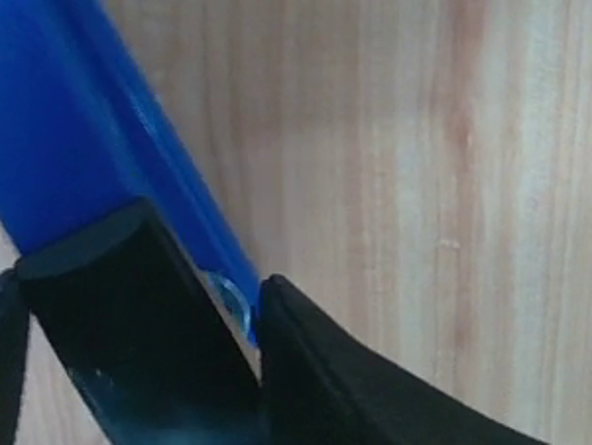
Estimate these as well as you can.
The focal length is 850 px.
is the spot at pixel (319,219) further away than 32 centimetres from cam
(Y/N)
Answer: N
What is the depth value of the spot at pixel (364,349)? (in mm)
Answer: 110 millimetres
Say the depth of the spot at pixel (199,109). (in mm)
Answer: 180 millimetres
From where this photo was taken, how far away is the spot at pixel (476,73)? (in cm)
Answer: 19.2 centimetres
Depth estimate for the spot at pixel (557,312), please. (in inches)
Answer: 8.9 inches
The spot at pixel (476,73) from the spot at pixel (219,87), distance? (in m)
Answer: 0.056 metres
